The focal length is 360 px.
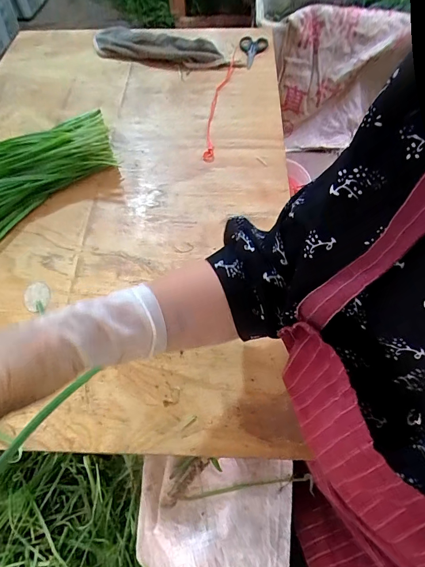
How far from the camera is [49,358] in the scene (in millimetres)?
242

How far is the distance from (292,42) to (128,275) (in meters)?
1.222

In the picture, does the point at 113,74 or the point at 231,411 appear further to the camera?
the point at 113,74

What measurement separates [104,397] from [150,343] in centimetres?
16.0

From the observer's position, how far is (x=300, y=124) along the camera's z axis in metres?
1.482

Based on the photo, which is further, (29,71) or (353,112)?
(353,112)

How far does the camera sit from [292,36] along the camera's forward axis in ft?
4.186

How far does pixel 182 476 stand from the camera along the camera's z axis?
1.444 ft

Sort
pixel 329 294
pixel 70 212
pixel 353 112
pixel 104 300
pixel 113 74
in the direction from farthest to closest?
pixel 353 112
pixel 113 74
pixel 70 212
pixel 104 300
pixel 329 294

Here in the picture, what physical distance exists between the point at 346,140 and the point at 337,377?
4.703ft

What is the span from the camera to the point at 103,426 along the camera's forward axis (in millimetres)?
395

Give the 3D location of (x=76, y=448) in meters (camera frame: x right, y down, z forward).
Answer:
(-0.146, 0.177, 0.386)

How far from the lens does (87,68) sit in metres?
0.812

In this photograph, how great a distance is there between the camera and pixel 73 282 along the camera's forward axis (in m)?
0.496

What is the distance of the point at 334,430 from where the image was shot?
9.62 inches

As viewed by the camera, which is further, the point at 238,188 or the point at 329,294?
the point at 238,188

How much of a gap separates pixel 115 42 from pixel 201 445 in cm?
88.6

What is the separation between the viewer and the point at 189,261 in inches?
20.42

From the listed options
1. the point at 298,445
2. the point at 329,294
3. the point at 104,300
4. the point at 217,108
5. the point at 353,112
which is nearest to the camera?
the point at 329,294

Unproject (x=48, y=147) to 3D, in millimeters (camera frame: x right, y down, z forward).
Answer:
(-257, -214, 564)

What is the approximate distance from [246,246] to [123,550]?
1.785ft

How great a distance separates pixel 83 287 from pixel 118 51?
0.632 m

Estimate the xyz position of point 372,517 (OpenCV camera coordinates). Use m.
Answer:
(0.117, 0.171, 0.264)
